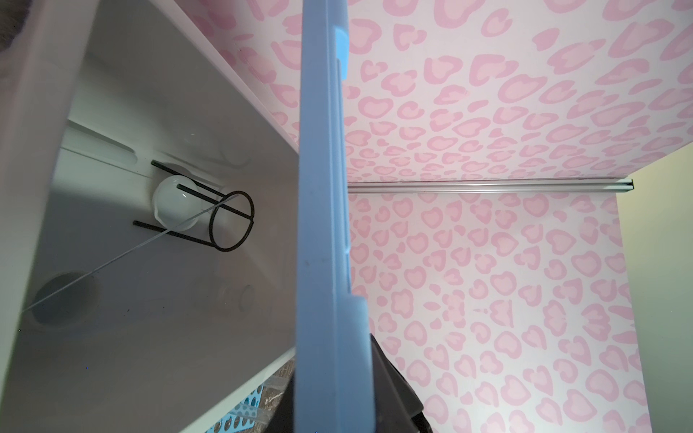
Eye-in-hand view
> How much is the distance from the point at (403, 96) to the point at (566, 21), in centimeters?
approximately 23.7 cm
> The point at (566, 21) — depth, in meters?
approximately 0.333 m
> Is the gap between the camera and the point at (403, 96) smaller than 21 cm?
nope
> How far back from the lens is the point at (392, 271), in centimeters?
approximately 85.1 cm
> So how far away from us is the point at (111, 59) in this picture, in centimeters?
approximately 15.3 cm
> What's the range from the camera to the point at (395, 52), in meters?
approximately 0.386 m
